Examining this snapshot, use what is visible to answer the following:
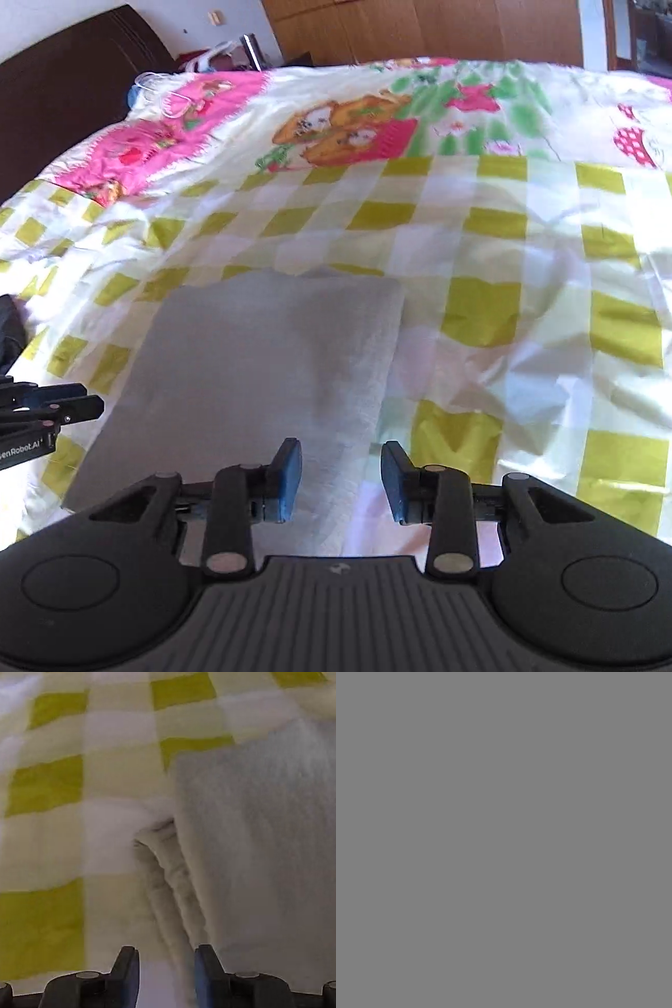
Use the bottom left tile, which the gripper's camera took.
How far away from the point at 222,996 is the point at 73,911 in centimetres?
14.5

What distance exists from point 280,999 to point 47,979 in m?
0.153

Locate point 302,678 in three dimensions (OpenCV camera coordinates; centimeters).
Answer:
(12.5, -15.1, 36.8)

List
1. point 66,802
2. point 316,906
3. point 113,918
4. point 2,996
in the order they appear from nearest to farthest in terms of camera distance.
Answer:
point 2,996 < point 316,906 < point 113,918 < point 66,802

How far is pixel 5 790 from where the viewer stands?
0.299 meters

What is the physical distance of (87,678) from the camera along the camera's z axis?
0.408 meters

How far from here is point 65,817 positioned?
0.904ft

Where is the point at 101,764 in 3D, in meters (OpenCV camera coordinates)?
(-0.049, -0.055, 0.307)

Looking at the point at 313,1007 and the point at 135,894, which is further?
the point at 135,894

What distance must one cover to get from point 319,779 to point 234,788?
47 millimetres

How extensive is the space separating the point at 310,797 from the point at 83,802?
14.8cm

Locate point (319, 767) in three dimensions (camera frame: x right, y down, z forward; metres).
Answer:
(0.082, -0.039, 0.220)

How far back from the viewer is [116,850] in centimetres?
25.4

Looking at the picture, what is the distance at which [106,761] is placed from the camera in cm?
30.9

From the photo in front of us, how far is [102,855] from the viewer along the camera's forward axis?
0.253 meters

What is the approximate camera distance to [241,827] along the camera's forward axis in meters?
0.196

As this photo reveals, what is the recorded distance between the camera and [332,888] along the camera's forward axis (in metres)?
0.176

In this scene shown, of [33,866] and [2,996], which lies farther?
[33,866]

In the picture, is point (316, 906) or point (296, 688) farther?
point (296, 688)

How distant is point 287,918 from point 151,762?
0.172 metres

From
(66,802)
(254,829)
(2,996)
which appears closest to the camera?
(2,996)

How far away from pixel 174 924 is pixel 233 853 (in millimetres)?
55

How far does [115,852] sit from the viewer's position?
253 mm
